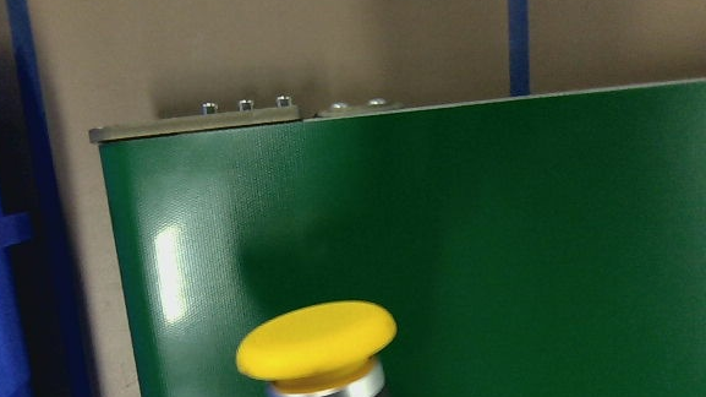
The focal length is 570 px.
### What's the end-to-end length of the yellow-capped push-button?
43 mm.

